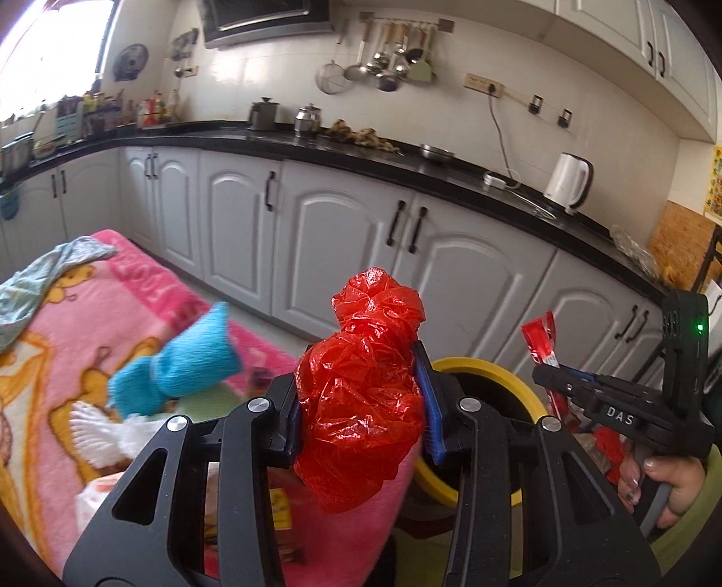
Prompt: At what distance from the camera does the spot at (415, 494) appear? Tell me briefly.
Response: From the viewpoint of this photo, the spot at (415, 494) is 33.1 cm away.

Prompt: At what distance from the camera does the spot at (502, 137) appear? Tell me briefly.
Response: From the viewpoint of this photo, the spot at (502, 137) is 93.4 cm away.

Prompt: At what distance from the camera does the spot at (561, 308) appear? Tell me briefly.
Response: From the viewpoint of this photo, the spot at (561, 308) is 63.4 cm away.

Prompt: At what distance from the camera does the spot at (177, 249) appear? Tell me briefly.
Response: From the viewpoint of this photo, the spot at (177, 249) is 111.9 cm away.

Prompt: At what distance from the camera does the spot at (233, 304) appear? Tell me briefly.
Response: From the viewpoint of this photo, the spot at (233, 304) is 114.9 cm away.

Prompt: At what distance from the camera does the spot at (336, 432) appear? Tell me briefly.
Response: From the viewpoint of this photo, the spot at (336, 432) is 8.2 cm away.

